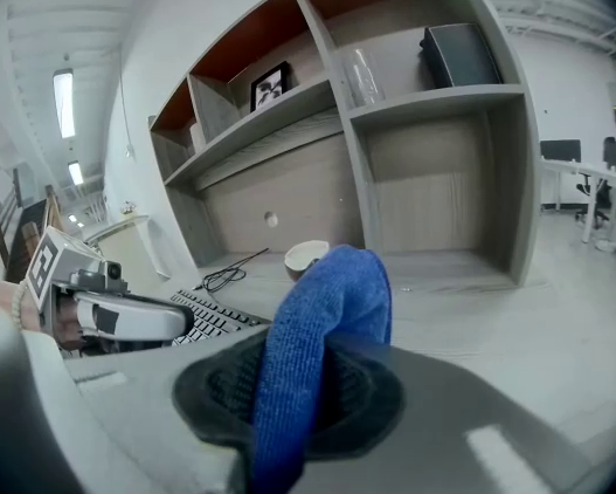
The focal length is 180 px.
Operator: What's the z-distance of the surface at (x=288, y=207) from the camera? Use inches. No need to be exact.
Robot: about 19 in
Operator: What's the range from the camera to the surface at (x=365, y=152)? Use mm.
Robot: about 289 mm
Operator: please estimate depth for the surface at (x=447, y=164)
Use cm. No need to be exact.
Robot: about 27 cm
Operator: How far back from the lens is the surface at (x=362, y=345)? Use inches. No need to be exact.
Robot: about 3 in
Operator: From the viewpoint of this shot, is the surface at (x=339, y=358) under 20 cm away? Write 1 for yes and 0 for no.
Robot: 1
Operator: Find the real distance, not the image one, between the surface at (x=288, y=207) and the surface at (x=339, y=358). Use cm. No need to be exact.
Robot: about 44 cm
